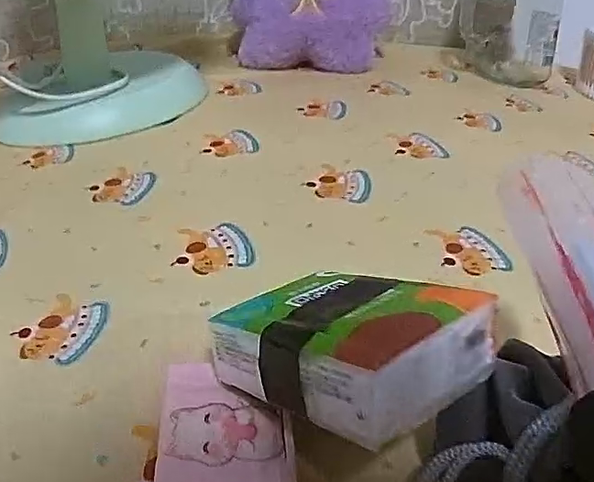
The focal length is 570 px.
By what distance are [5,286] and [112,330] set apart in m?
0.064

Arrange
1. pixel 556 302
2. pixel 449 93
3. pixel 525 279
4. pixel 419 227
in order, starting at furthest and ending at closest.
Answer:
pixel 449 93, pixel 419 227, pixel 525 279, pixel 556 302

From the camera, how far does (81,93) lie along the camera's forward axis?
1.170ft

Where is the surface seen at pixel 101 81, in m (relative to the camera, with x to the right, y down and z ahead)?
(-0.140, -0.123, 0.391)

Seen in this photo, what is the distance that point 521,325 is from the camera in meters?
0.212

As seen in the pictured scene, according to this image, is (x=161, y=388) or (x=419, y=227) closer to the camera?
(x=161, y=388)

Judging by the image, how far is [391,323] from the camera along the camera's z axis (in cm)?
13.7

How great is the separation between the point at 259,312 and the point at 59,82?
1.004 ft

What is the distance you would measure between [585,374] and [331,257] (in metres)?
0.141

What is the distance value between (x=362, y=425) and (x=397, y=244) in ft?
0.462

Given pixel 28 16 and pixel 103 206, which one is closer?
pixel 103 206

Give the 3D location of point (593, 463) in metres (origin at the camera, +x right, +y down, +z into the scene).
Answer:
(0.060, 0.041, 0.095)

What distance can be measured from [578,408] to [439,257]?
0.146 meters

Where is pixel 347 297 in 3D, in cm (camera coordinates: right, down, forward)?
(1.5, 1.6, 16.0)

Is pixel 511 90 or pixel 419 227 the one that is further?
pixel 511 90

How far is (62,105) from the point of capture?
1.167ft

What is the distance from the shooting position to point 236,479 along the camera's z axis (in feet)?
0.459

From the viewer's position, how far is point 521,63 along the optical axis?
48.0 cm

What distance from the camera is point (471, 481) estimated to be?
0.139m

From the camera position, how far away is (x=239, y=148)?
0.337 m

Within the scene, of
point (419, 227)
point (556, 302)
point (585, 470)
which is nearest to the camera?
point (585, 470)

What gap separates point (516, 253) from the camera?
25.5 cm

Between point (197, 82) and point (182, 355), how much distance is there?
0.928 ft
